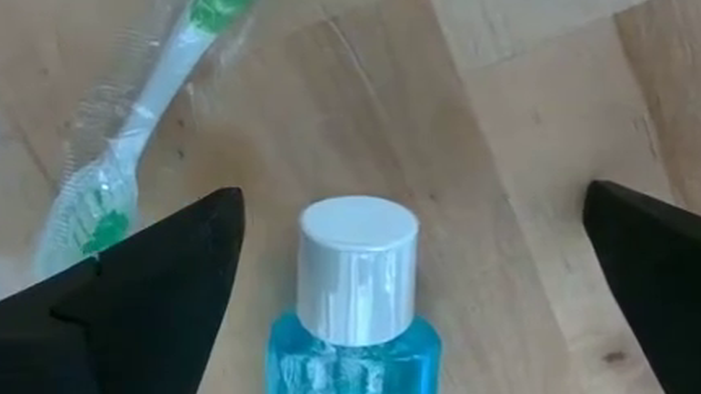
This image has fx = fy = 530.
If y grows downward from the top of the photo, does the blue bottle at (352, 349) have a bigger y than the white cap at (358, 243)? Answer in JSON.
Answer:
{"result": "yes"}
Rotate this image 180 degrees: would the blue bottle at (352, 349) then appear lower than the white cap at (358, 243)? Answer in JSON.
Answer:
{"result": "no"}
